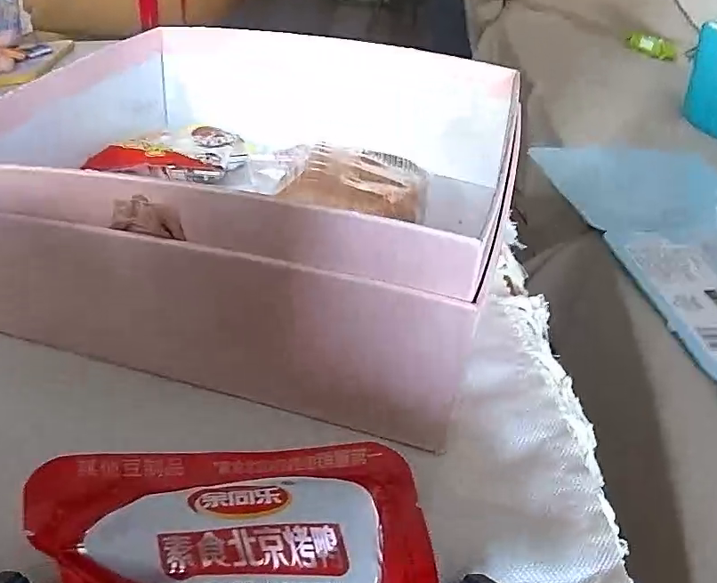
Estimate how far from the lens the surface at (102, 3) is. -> Estimated at 1.599 m.
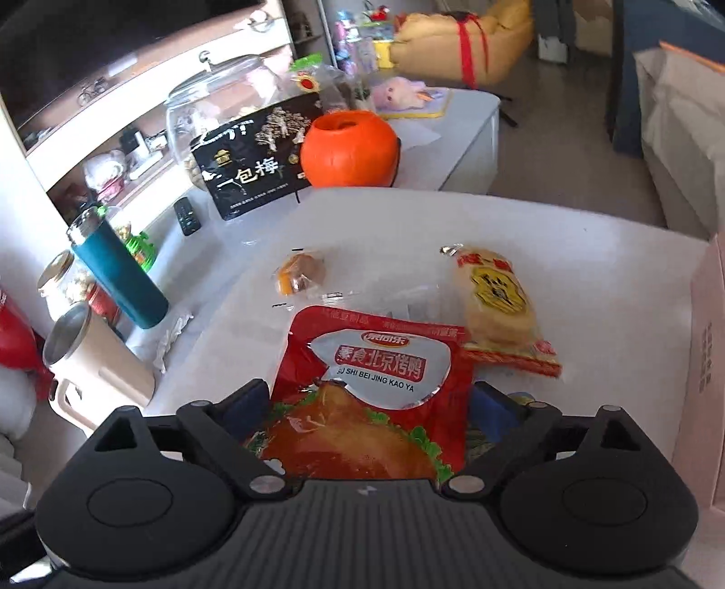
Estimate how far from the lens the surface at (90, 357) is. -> Estimated at 0.257 m.
